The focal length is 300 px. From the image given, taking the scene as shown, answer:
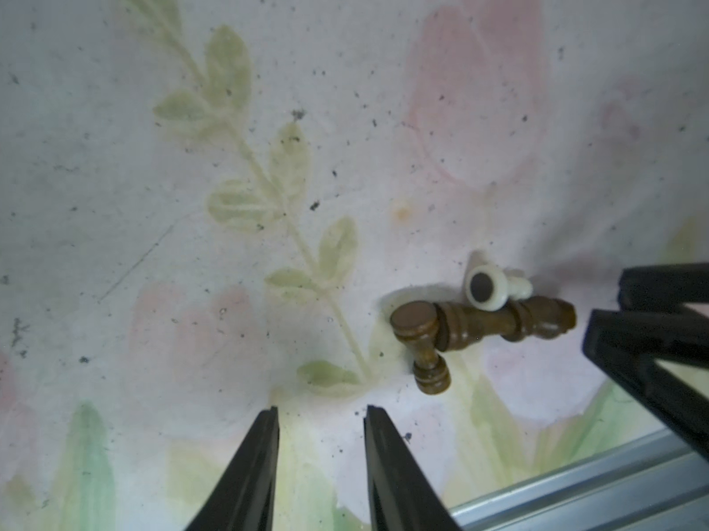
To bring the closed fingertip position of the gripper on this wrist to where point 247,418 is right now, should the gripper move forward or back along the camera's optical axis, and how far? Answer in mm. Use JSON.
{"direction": "forward", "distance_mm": 23}

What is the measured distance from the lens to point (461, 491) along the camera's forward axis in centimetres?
14.8

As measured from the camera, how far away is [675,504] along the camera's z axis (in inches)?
6.91

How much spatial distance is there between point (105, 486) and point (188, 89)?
14.8 centimetres

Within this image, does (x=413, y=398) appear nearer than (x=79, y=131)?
No

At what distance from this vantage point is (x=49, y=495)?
0.109 metres

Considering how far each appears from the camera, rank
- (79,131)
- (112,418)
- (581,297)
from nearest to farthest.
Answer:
1. (79,131)
2. (112,418)
3. (581,297)

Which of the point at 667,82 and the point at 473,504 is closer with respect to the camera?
the point at 667,82

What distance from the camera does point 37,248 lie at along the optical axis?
8.9 cm

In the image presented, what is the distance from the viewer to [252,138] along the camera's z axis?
0.316ft

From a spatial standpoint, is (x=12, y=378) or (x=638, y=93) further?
(x=638, y=93)

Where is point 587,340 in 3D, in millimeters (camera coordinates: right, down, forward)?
(74, 23, 106)

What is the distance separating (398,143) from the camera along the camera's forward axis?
0.350 feet

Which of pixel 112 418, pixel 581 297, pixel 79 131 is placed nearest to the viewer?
pixel 79 131

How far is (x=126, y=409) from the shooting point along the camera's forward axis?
0.108 meters

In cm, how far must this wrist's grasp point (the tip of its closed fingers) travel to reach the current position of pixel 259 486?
2.6

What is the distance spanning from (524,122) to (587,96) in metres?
0.025

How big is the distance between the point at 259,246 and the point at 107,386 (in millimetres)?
77

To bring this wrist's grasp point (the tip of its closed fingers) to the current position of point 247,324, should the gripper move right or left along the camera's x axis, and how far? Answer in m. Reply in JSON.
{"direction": "left", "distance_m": 0.030}

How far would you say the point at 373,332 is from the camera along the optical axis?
0.121 metres

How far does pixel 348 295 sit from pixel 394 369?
0.037 metres

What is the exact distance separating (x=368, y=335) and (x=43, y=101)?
0.431ft

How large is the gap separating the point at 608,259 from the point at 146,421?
0.196 meters

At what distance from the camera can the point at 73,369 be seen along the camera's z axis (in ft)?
0.329

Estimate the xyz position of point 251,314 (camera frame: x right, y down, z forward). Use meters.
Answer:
(-0.039, 0.017, 0.110)

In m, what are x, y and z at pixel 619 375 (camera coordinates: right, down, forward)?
(0.080, 0.032, 0.101)

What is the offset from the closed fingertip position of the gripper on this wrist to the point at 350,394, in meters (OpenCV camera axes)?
(0.008, 0.002, 0.030)
